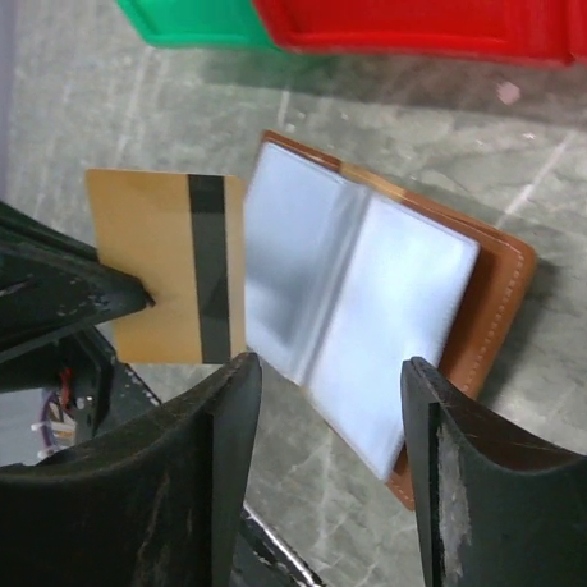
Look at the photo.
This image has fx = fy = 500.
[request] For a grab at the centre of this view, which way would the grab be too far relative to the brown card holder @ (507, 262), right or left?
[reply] Left
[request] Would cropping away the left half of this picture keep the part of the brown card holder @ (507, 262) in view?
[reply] Yes
